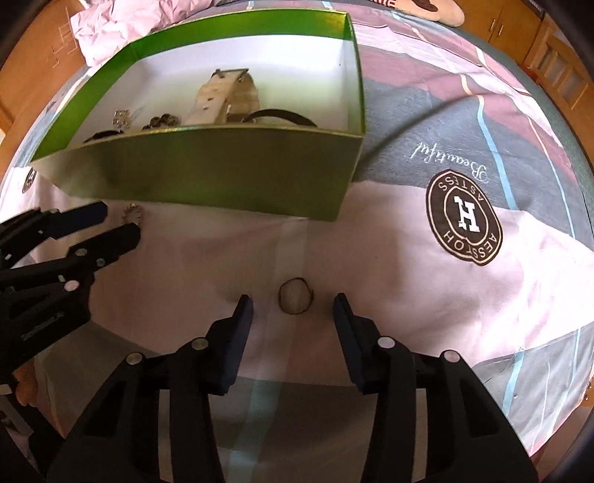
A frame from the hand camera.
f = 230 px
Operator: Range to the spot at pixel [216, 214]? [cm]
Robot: 14.2 centimetres.
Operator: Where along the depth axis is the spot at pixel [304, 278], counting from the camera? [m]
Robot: 0.129 metres.
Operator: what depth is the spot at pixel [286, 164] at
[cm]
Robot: 9.3 centimetres.
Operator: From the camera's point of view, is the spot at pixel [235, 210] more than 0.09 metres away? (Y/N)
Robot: Y.
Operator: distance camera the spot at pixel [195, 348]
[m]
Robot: 0.071 metres.
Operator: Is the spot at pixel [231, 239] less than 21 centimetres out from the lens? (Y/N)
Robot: Y.
